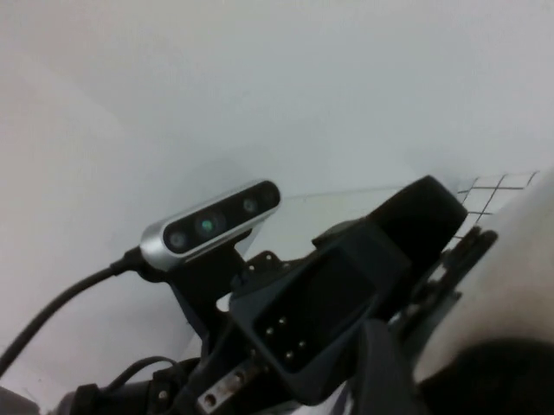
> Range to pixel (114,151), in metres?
around 1.122 m
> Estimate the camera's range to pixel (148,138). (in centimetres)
around 117.4 cm
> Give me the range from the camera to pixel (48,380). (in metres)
around 1.114 m
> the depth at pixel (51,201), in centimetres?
around 106.2 cm
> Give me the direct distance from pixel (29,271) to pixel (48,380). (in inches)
around 9.6 in
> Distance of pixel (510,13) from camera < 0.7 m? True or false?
true
